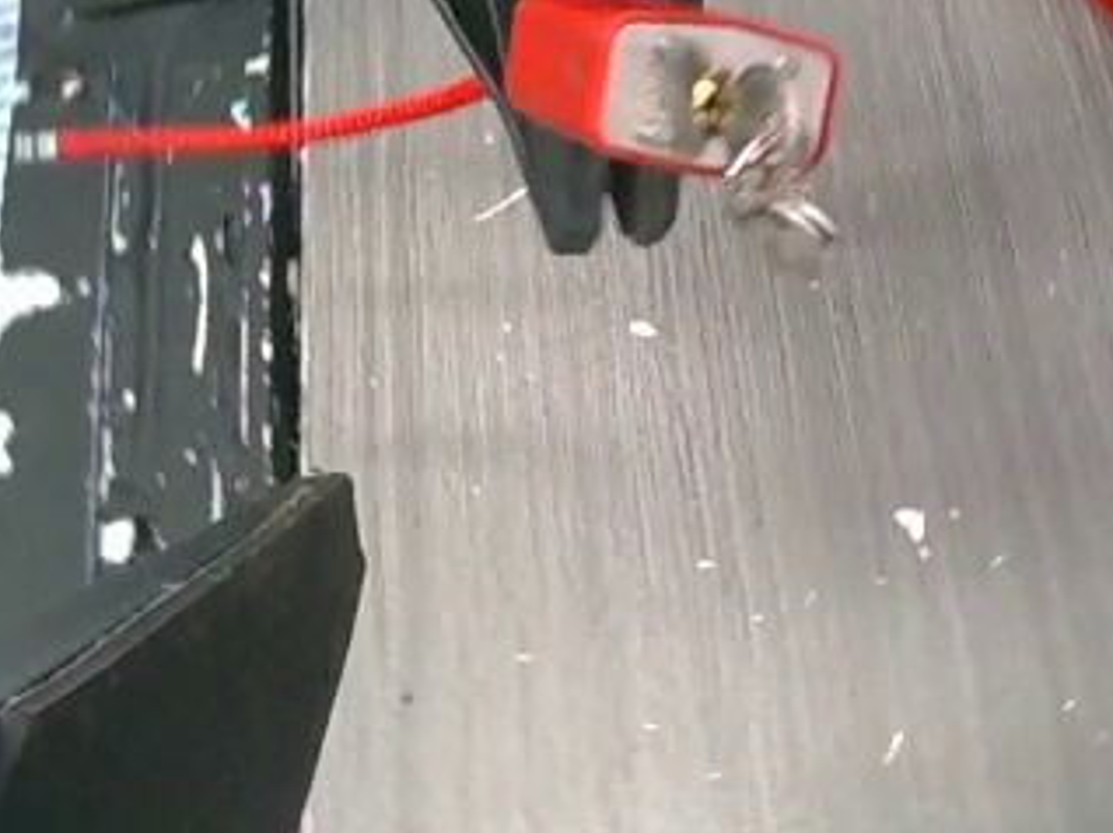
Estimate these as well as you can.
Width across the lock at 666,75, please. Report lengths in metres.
0.019 metres
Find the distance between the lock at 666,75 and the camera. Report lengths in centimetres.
16.1 centimetres
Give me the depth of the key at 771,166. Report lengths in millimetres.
172 millimetres
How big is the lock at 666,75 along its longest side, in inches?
1.7 inches
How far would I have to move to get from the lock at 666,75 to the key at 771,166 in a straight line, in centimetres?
1.9 centimetres
